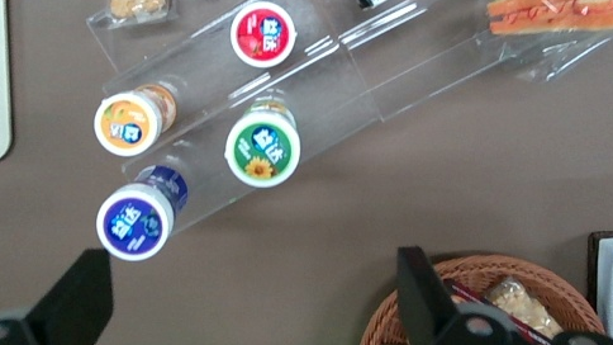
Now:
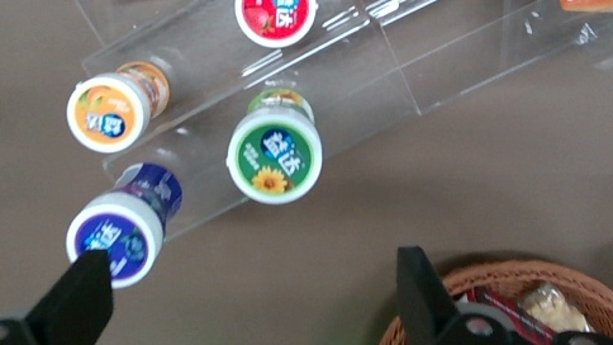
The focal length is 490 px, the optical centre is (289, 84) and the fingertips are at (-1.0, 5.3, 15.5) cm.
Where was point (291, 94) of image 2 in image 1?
[277, 105]
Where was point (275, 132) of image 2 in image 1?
[263, 128]
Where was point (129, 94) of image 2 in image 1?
[145, 107]
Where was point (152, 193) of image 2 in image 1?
[165, 186]
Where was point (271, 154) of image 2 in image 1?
[260, 146]
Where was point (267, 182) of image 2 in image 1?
[257, 169]
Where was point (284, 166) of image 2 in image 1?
[270, 156]
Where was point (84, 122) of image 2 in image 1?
[108, 131]
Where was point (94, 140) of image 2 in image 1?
[116, 145]
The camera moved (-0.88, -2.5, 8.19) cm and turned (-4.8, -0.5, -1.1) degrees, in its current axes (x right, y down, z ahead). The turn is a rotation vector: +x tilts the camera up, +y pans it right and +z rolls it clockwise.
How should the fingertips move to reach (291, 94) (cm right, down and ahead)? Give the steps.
In image 1: (277, 105)
Lens distortion: small
Without the rotation = (277, 105) rotated by (4.8, 0.5, 1.1) degrees = (281, 64)
Disparity in y = 64 - 94 = -30 px
Pixels from centre = 64 - 84 = -20 px
Depth = (focal length * move down - pixels from centre * move ahead) / disparity = (490 * (-2.5) - (-20) * 8.19) / (-30) = (-1225 - (-163.8)) / (-30) = -1061.2 / (-30) = 35.4 cm
Right of the camera = (x - centre x) * depth / focal length = (291 - 289) * 35.4 / 490 = 0.1 cm
Down from the camera = (y - centre y) * depth / focal length = (94 - 84) * 35.4 / 490 = 0.7 cm
Offset = (right, down, depth) - fingertips = (0.1, 0.7, 35.4) - (-1.0, 5.3, 15.5) = (1.1, -4.6, 19.9) cm
Would the fingertips close on that exact spot? no
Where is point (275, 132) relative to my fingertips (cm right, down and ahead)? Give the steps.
In image 1: (263, 128)
Lens distortion: small
Without the rotation = (263, 128) rotated by (4.8, 0.5, 1.1) degrees = (267, 86)
Disparity in y = 86 - 132 = -46 px
Pixels from centre = 86 - 84 = 2 px
Depth = (focal length * move down - pixels from centre * move ahead) / disparity = (490 * (-2.5) - 2 * 8.19) / (-46) = (-1225 - 16.38) / (-46) = -1241.38 / (-46) = 27.0 cm
Right of the camera = (x - centre x) * depth / focal length = (275 - 289) * 27.0 / 490 = -0.8 cm
Down from the camera = (y - centre y) * depth / focal length = (132 - 84) * 27.0 / 490 = 2.6 cm
Offset = (right, down, depth) - fingertips = (-0.8, 2.6, 27.0) - (-1.0, 5.3, 15.5) = (0.2, -2.7, 11.5) cm
Would the fingertips close on that exact spot? no
